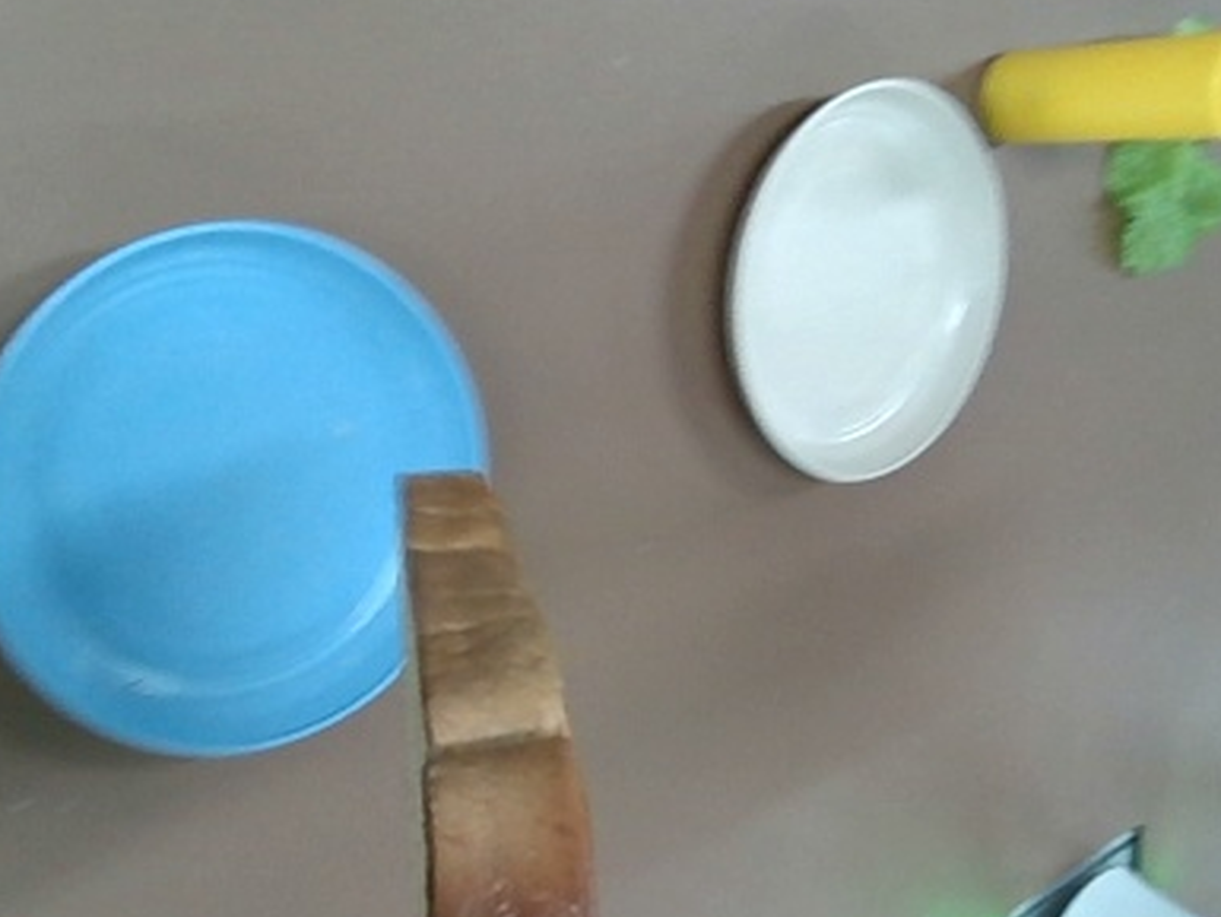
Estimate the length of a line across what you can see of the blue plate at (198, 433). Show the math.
True size: about 19.7 cm
Edge pixels: (105, 731), (313, 234)
Size in pixels = sqrt((313 - 105)^2 + (731 - 234)^2) = 539 px
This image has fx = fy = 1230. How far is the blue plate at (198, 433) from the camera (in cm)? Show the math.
Depth = focal length * true size / size in pixels = 1230 * 19.7 / 539 = 45.0 cm
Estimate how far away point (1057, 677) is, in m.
0.908
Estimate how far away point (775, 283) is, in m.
0.615
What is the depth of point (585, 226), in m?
0.543
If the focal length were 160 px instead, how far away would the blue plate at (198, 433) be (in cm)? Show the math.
Depth = focal length * true size / size in pixels = 160 * 19.7 / 539 = 5.8 cm
